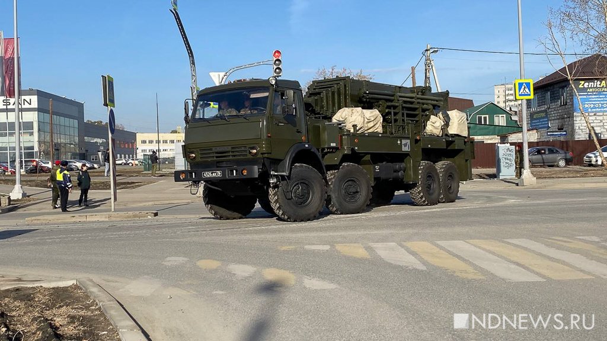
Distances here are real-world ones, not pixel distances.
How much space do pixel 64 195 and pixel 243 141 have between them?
1097 centimetres

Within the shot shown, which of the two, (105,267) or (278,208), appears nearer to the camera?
(105,267)

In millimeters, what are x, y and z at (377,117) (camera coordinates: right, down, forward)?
(1831, -1316, 15164)

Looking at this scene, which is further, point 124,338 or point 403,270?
point 403,270

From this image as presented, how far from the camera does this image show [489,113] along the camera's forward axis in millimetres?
68125

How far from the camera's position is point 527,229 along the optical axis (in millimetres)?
11148

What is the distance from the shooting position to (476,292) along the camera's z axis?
252 inches

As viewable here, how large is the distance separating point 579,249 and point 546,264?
56.6 inches

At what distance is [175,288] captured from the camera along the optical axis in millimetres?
6945

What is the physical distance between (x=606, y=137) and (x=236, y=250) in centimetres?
5171

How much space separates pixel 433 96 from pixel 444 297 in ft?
41.3

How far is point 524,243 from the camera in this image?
31.3 feet

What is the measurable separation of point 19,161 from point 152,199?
22.7 feet

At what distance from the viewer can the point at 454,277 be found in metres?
7.21

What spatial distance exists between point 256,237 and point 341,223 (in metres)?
2.43

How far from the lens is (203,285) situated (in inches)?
278

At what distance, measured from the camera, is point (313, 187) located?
13.3 metres

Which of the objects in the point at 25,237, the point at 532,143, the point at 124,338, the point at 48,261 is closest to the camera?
the point at 124,338

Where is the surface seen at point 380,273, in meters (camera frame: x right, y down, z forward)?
(0.94, 1.27, 7.50)

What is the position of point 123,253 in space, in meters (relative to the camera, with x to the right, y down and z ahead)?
(-2.82, 1.30, 9.58)

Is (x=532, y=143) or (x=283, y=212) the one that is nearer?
(x=283, y=212)

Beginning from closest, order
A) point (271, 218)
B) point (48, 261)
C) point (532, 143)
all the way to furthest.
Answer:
point (48, 261) < point (271, 218) < point (532, 143)

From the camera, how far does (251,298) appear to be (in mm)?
6367
